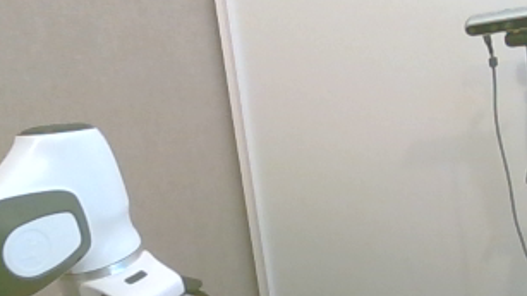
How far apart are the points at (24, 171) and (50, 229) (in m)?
0.057
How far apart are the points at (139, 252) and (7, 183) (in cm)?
14.4
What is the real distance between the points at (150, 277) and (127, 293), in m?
0.028
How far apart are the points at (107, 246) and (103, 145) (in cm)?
9.4
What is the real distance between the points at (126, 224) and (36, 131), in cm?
11.7
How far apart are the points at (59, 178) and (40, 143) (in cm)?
3.4
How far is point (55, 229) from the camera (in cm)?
56.3
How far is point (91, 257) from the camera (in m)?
0.620
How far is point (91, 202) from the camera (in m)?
0.606
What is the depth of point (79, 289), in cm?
62.9
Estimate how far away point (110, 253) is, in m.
0.627
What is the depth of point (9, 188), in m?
0.557
